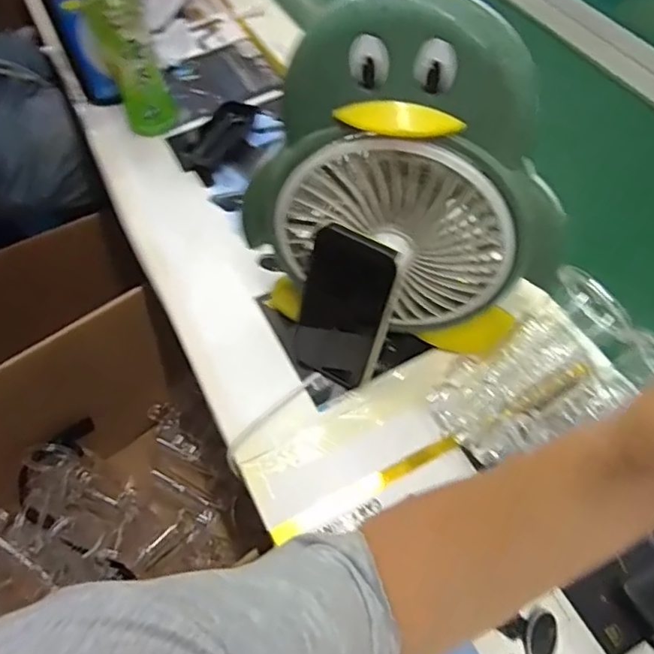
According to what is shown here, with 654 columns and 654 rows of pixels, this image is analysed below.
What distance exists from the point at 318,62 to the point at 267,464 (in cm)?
31.4

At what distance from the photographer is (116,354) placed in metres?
0.824

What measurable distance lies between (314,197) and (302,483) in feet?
0.769

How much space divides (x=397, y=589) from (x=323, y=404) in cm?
21.8

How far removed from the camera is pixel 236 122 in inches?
29.36

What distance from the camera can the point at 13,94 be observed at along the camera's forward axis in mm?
1074

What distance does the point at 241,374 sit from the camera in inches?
21.59

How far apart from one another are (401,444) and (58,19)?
64.0 centimetres

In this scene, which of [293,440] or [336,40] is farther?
[293,440]

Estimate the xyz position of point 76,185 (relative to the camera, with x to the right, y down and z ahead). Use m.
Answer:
(-0.480, -0.270, 1.127)

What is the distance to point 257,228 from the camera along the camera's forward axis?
1.652 feet

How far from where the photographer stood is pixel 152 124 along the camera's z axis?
29.43 inches

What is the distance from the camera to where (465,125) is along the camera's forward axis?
0.386 metres

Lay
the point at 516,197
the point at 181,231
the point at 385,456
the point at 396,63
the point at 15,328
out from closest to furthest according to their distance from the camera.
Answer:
the point at 396,63, the point at 516,197, the point at 385,456, the point at 181,231, the point at 15,328

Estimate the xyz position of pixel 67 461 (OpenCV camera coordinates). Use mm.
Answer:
(-365, 189, 822)

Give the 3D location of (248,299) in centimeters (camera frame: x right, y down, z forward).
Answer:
(-8.1, -2.8, 60.3)

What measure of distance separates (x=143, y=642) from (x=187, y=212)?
20.42 inches

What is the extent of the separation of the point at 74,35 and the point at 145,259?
1.049 feet

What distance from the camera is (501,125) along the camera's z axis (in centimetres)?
38.6

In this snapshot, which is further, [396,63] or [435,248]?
[435,248]

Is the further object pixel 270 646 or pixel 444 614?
pixel 444 614

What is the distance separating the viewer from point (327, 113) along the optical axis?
1.326 feet

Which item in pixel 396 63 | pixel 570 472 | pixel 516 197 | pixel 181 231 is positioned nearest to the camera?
pixel 570 472
